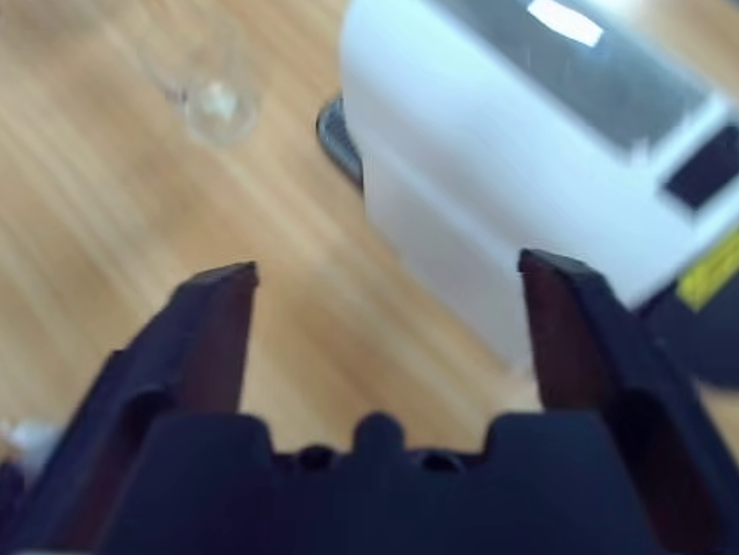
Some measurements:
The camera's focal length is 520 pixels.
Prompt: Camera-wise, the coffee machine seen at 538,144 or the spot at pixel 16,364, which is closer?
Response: The coffee machine seen at 538,144 is nearer.

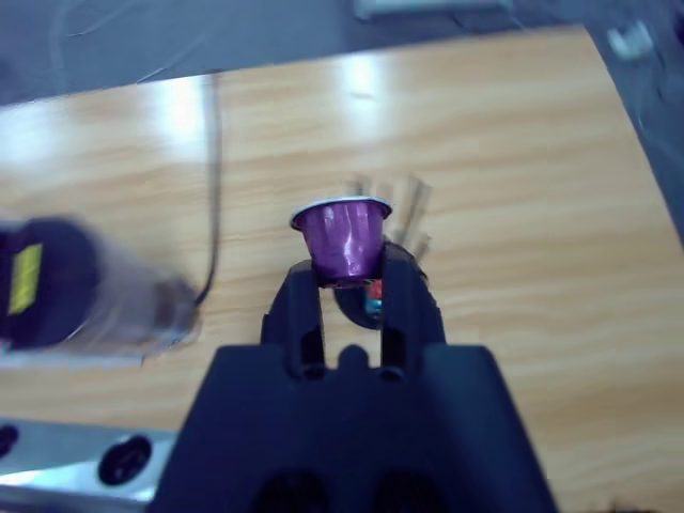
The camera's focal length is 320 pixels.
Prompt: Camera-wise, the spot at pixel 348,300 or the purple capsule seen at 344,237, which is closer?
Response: The purple capsule seen at 344,237 is nearer.

